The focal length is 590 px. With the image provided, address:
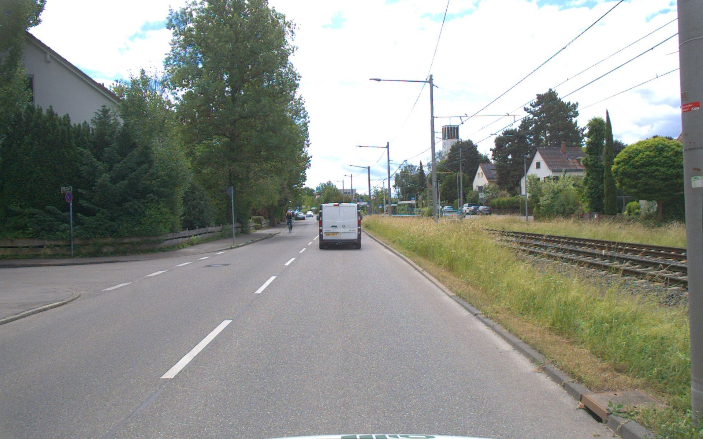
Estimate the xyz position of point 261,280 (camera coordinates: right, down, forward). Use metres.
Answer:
(-2.19, 1.40, 13.55)

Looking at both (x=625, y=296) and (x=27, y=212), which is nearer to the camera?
(x=625, y=296)

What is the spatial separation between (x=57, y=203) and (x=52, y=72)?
1121 cm

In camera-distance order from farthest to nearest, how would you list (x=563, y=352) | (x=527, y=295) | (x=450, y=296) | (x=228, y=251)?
(x=228, y=251) → (x=450, y=296) → (x=527, y=295) → (x=563, y=352)

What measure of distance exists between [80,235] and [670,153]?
35.7m

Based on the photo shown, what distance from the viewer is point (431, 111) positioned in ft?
116

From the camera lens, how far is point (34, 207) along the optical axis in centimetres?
2484

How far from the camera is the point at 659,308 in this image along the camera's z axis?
24.6 ft

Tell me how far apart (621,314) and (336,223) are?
1829cm

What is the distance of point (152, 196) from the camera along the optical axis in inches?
1045

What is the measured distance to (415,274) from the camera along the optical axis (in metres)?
14.4

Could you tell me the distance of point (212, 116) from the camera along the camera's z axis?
1546 inches

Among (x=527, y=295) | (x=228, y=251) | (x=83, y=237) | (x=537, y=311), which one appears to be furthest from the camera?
(x=228, y=251)

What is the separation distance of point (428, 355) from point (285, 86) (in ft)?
124

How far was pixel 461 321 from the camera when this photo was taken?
8.43m

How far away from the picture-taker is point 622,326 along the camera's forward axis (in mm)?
5802

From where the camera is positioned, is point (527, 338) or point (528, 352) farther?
point (527, 338)

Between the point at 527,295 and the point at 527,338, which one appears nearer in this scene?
the point at 527,338

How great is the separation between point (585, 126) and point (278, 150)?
27.5 meters

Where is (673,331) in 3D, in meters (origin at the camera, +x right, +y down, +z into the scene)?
(3.35, 1.17, 6.25)

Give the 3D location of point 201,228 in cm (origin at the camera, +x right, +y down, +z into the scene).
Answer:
(-877, 68, 3330)

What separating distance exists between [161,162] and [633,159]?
30985 millimetres

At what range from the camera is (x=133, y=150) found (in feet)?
91.2
